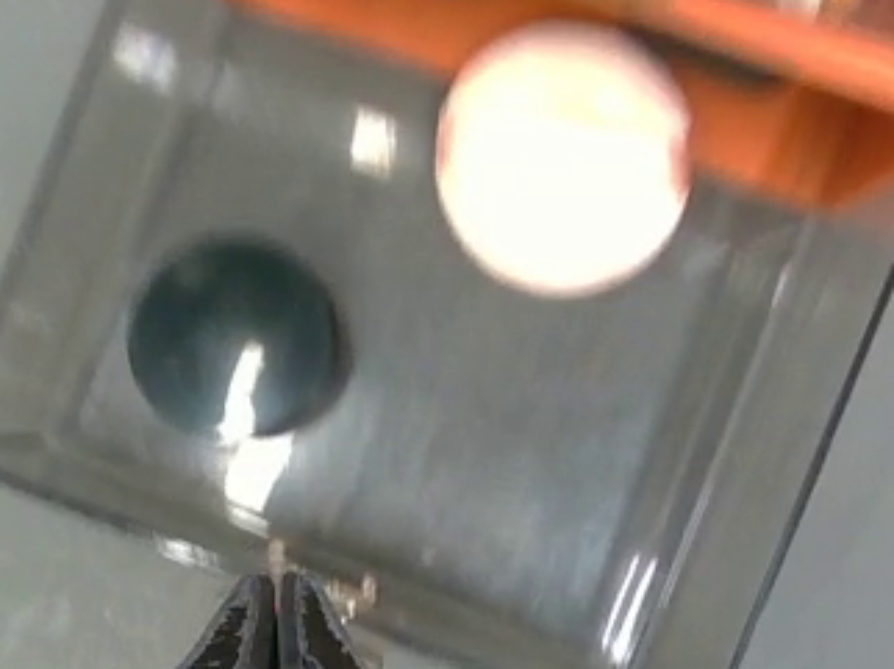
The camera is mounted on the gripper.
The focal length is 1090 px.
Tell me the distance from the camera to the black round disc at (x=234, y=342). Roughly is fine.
Its depth is about 9 inches.
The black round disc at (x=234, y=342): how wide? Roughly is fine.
roughly 2 inches
